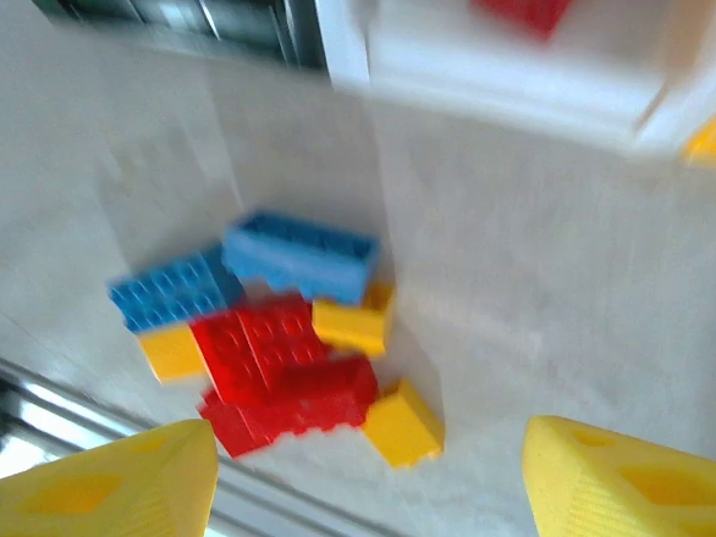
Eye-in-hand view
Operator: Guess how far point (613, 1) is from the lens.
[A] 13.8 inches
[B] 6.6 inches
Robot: B
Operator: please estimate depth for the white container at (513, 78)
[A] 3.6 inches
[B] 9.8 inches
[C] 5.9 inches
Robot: C
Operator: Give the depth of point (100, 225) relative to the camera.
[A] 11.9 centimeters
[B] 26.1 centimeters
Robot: B
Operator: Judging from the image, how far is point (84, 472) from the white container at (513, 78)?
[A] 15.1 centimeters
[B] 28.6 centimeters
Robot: A
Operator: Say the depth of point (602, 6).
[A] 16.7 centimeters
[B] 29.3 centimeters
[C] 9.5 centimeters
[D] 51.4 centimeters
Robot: A
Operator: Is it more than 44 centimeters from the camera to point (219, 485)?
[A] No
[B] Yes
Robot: A
